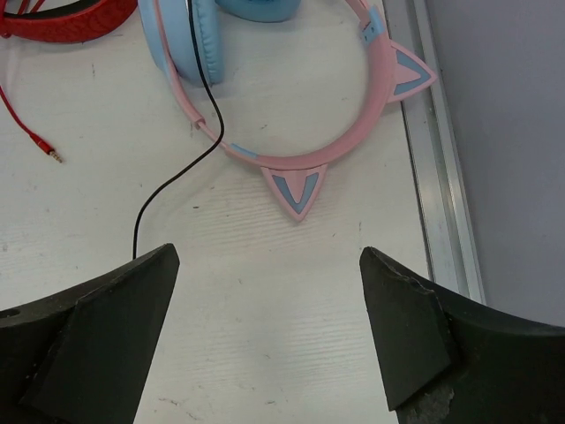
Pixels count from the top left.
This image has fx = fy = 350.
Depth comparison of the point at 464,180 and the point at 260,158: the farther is the point at 464,180.
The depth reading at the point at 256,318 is 29cm.
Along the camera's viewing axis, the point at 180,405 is 28cm out.
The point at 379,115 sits 28cm from the camera.
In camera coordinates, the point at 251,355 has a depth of 29cm.
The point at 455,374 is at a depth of 7cm.
